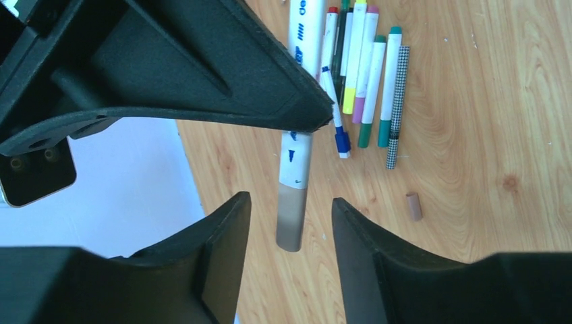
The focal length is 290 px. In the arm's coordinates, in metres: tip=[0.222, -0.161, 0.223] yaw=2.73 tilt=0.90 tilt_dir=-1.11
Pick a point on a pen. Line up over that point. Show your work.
Pen: at (289, 219)
Where the gripper would land: (436, 135)
Offset right in the picture ≈ 0.019 m, ignoring height (the point only appears left of the landing spot because of the viewpoint)
Offset up in the picture ≈ 0.005 m, ignoring height (the point only appears below the landing spot because of the viewpoint)
Picture right, in the arm's axes = (cos(yaw), sin(yaw)) = (cos(2.73), sin(2.73)) = (-0.916, 0.400)
Picture up, in the arm's axes = (-sin(yaw), cos(yaw)) = (-0.400, -0.916)
Move = offset right · picture right + offset up · picture up = 0.019 · (-0.916, 0.400) + 0.005 · (-0.400, -0.916) = (-0.019, 0.003) m
New position = tip + move = (0.222, -0.161) + (-0.019, 0.003) = (0.203, -0.158) m
Length of the move = √((-0.019)² + 0.003²) = 0.019 m
Lined up to begin with (within 0.02 m)? 0.019 < 0.02, so yes
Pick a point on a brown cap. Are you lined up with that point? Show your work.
Brown cap: at (413, 202)
Where the gripper would land: (436, 135)
Offset right in the picture ≈ -0.009 m
Offset up in the picture ≈ -0.077 m
Picture right, in the arm's axes = (cos(yaw), sin(yaw)) = (cos(2.73), sin(2.73)) = (-0.916, 0.400)
Picture up, in the arm's axes = (-sin(yaw), cos(yaw)) = (-0.400, -0.916)
Move = offset right · picture right + offset up · picture up = -0.009 · (-0.916, 0.400) + (-0.077) · (-0.400, -0.916) = (0.039, 0.067) m
New position = tip + move = (0.222, -0.161) + (0.039, 0.067) = (0.261, -0.094) m
Length of the move = √(0.039² + 0.067²) = 0.078 m
Lined up (within 0.02 m)? 0.078 ≥ 0.02, so no
